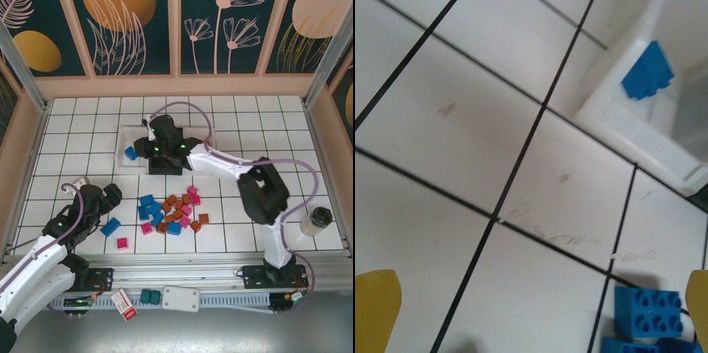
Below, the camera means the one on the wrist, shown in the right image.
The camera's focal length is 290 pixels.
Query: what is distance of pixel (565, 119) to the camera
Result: Approximately 24.0 cm.
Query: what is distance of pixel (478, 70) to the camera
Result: Approximately 21.8 cm.
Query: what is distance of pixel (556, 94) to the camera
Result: Approximately 24.3 cm.
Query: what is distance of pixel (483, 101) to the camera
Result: Approximately 21.3 cm.
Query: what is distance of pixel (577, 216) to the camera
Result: Approximately 22.1 cm.
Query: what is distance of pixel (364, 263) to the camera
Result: Approximately 15.8 cm.
